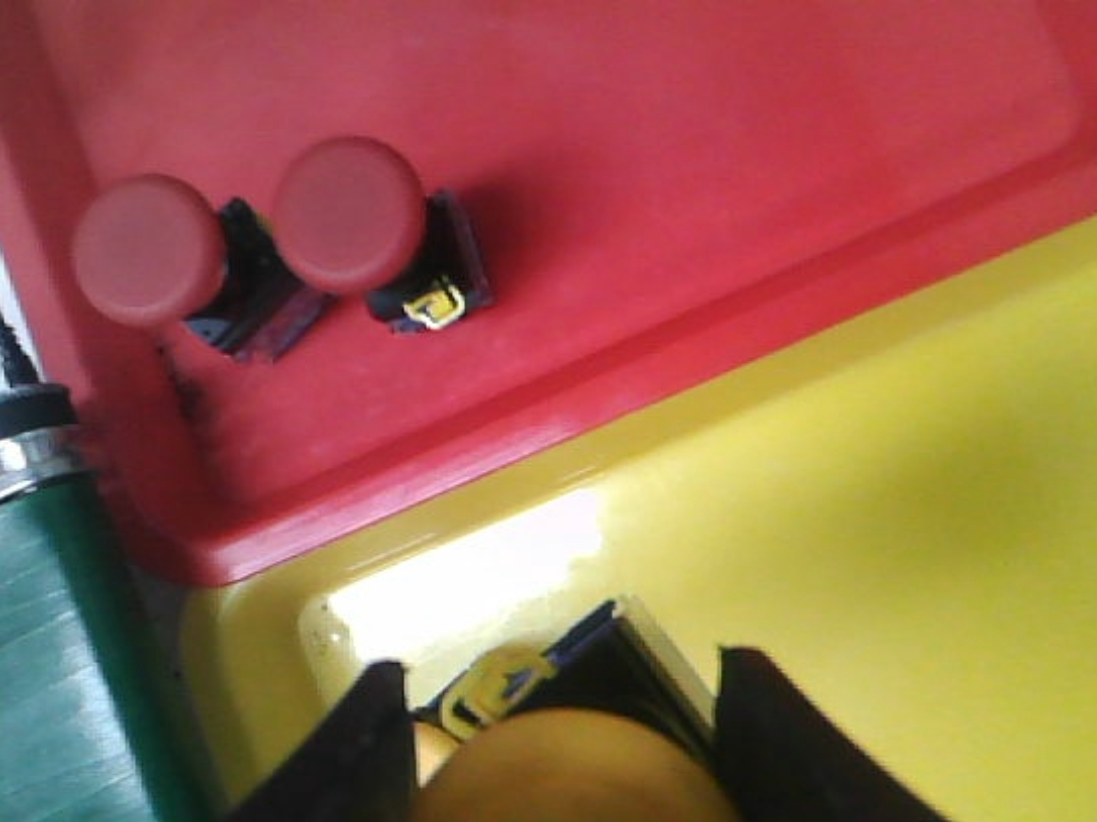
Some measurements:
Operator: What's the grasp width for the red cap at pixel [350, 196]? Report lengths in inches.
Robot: roughly 1.4 in
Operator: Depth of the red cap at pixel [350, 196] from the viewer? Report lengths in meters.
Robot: Approximately 0.237 m.
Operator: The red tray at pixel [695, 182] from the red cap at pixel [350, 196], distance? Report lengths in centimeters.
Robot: My estimate is 11.2 cm.
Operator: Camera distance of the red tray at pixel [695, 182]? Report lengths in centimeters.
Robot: 29.9 cm.
